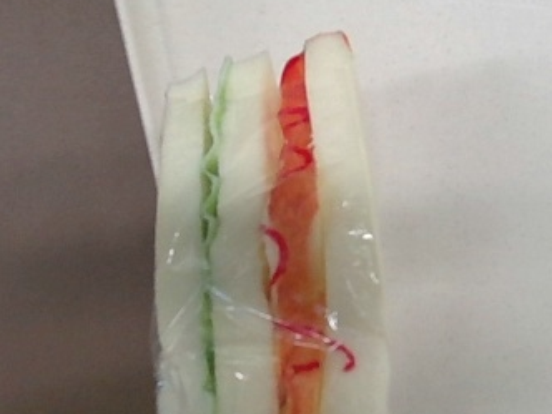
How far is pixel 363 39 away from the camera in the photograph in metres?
0.23

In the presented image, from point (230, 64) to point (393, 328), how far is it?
0.453 feet

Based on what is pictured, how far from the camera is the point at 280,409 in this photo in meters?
0.12

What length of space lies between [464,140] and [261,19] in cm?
8.6

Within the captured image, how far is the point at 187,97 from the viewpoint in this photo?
0.469 feet

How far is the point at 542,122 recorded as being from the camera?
0.736ft

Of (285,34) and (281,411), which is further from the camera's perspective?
(285,34)

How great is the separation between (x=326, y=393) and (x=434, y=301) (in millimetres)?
136

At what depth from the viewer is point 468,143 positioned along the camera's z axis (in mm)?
231

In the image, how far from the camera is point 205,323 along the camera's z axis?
123 millimetres

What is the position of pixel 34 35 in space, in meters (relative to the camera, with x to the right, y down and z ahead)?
(-0.090, -0.065, 0.260)

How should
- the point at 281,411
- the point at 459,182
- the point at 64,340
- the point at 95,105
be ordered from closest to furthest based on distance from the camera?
the point at 281,411
the point at 459,182
the point at 95,105
the point at 64,340

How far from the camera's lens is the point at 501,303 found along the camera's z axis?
0.783 ft

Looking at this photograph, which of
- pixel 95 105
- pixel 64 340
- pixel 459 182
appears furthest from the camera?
pixel 64 340

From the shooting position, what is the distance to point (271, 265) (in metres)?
0.12

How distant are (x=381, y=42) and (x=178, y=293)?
0.14m

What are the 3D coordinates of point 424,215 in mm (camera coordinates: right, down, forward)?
(56, 3, 239)

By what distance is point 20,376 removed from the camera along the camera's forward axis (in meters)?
0.29

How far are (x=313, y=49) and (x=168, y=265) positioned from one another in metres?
0.06

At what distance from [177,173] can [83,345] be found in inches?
6.75

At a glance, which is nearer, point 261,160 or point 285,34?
point 261,160

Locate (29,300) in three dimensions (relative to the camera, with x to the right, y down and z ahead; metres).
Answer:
(-0.101, 0.039, 0.281)

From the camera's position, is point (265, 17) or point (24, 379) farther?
point (24, 379)
